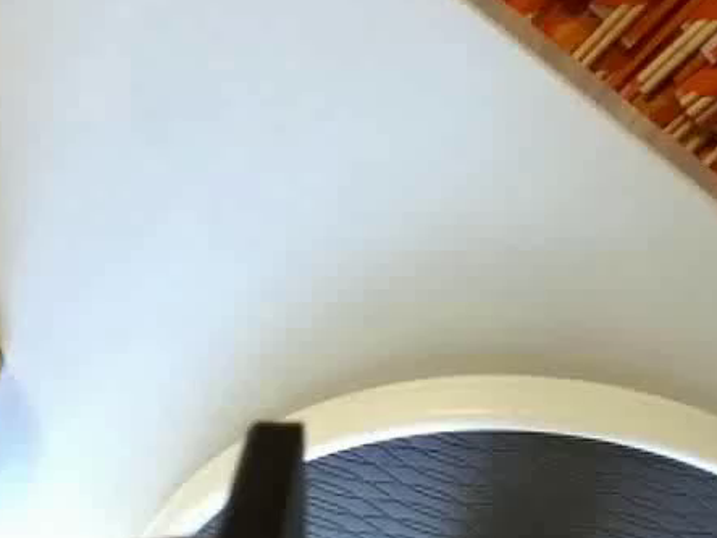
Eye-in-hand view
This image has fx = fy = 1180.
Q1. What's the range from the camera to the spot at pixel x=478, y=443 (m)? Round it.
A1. roughly 0.52 m

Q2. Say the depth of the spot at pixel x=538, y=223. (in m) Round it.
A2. roughly 0.50 m

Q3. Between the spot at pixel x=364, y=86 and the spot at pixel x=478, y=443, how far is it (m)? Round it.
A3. roughly 0.16 m

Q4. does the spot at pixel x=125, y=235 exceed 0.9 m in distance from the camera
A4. no

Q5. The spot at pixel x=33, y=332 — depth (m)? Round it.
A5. roughly 0.58 m

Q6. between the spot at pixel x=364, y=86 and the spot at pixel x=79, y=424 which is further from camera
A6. the spot at pixel x=79, y=424

